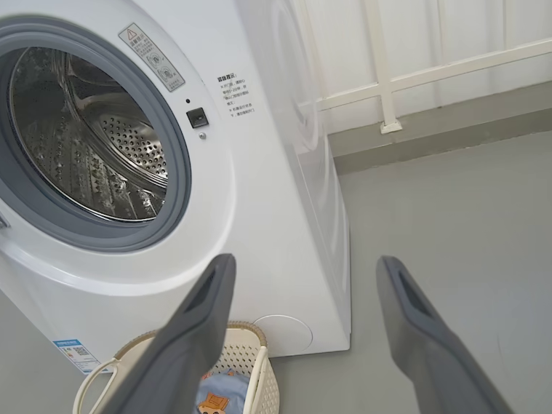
How far off is the spot at (324, 337) from whoever took this picture?
A) 162 millimetres B) 1080 millimetres C) 574 millimetres D) 305 millimetres
C
Check which of the spot at (223, 213) and the spot at (37, 239) is farther from the camera.
A) the spot at (37, 239) B) the spot at (223, 213)
A
is the spot at (78, 95) behind the spot at (544, 400) depth-wise
A) No B) Yes
B
The spot at (22, 8) and the spot at (324, 337): distance?
A) 1182 millimetres B) 830 millimetres C) 582 millimetres D) 409 millimetres
C
What depth does the camera see the spot at (313, 273) at?
A) 501 millimetres B) 295 millimetres
A
